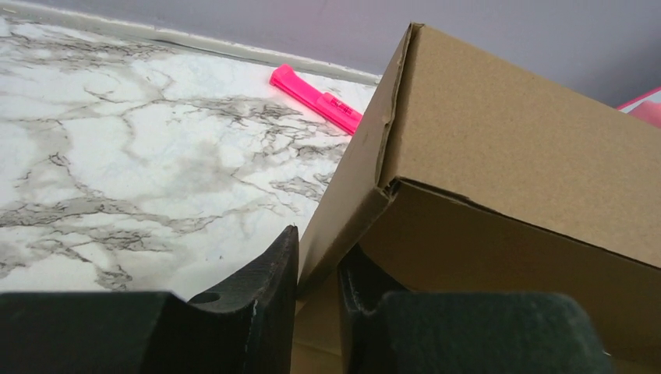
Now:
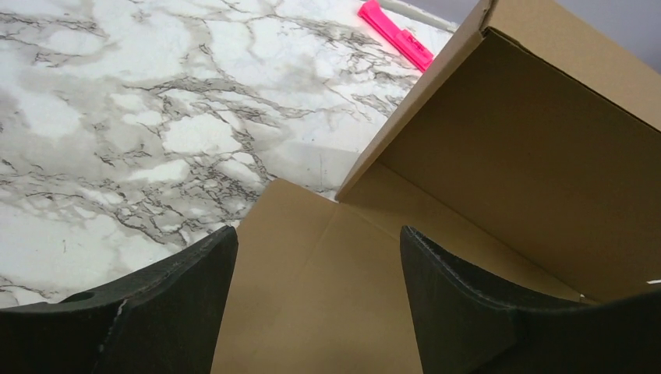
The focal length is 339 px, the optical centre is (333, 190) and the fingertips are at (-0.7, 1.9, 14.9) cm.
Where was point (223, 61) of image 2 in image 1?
[86, 171]
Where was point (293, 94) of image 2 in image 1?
[190, 198]
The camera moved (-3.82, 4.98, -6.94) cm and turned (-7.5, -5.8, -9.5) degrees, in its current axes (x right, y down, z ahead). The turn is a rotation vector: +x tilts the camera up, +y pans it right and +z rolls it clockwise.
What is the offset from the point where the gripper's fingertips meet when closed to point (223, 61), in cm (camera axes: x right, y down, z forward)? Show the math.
Match in image 1: (86, 171)
Lens distortion: small
With the camera's turn undone = (86, 171) rotated by (7.5, 5.8, 9.5) degrees = (140, 92)
Parallax in x = 140 - 223 = -83 px
Pixels from centre = 140 - 333 = -193 px
Depth = (focal length * move right - pixels from centre * move ahead) / parallax = (339 * (-3.82) - (-193) * (-6.94)) / (-83) = (-1294.98 - 1339.42) / (-83) = -2634.4 / (-83) = 31.7 cm
Right of the camera: about -10.4 cm
Down from the camera: about -12.2 cm
Offset = (right, down, depth) - fingertips = (-10.4, -12.2, 31.7) - (-0.7, 1.9, 14.9) = (-9.7, -14.1, 16.8) cm
Between the fingers? no
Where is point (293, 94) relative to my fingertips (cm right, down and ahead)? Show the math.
Match in image 1: (190, 198)
Lens distortion: small
With the camera's turn undone = (190, 198) rotated by (7.5, 5.8, 9.5) degrees = (232, 134)
Parallax in x = 232 - 293 = -61 px
Pixels from centre = 232 - 333 = -101 px
Depth = (focal length * move right - pixels from centre * move ahead) / parallax = (339 * (-3.82) - (-101) * (-6.94)) / (-61) = (-1294.98 - 700.94) / (-61) = -1995.92 / (-61) = 32.7 cm
Right of the camera = (x - centre x) * depth / focal length = (293 - 333) * 32.7 / 339 = -3.9 cm
Down from the camera = (y - centre y) * depth / focal length = (94 - 190) * 32.7 / 339 = -9.3 cm
Offset = (right, down, depth) - fingertips = (-3.9, -9.3, 32.7) - (-0.7, 1.9, 14.9) = (-3.2, -11.2, 17.8) cm
Between the fingers? no
